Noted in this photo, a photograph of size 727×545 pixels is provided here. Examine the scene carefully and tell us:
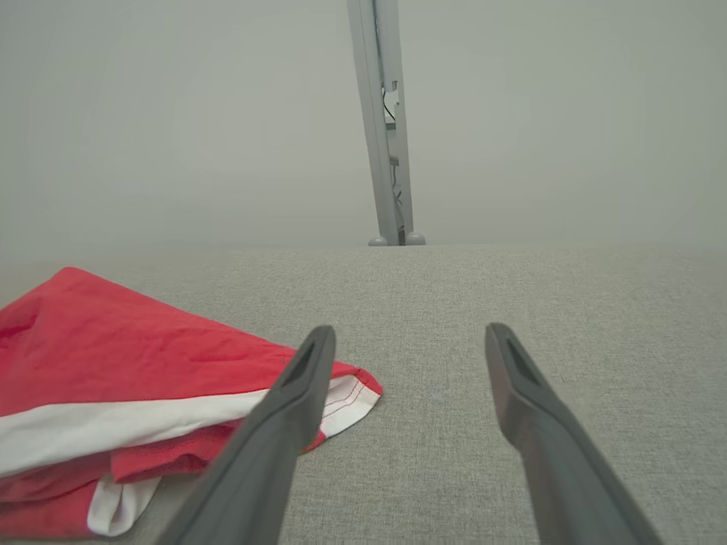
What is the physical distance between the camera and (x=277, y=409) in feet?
0.26

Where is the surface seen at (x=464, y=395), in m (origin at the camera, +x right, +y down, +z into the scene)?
(0.062, 0.076, 0.221)

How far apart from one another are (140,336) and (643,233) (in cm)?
77.4

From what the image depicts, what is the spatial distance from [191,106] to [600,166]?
2.295 ft

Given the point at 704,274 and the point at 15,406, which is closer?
the point at 15,406

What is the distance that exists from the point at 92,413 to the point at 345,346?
0.485 ft

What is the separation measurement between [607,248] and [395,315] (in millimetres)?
251

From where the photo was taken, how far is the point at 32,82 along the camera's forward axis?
709 millimetres

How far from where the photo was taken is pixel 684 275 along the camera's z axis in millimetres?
310

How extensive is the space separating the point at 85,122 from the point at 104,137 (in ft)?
0.13

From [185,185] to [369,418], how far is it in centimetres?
69.2

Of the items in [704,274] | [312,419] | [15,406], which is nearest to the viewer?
[312,419]

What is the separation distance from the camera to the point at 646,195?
606 millimetres

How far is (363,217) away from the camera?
0.73m

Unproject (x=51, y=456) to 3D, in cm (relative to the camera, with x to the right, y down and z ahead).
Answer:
(-13.6, 8.0, 16.6)

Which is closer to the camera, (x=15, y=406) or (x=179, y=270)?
(x=15, y=406)

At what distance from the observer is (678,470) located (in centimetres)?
16.2

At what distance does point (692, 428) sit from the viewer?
0.588 ft

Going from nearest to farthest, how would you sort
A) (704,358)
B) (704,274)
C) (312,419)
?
(312,419) → (704,358) → (704,274)

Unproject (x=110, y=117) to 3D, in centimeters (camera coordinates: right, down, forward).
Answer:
(-44.5, -27.2, 71.9)

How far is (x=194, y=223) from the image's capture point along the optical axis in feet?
2.64

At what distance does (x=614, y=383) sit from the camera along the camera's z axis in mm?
213

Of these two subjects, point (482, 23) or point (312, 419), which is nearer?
point (312, 419)
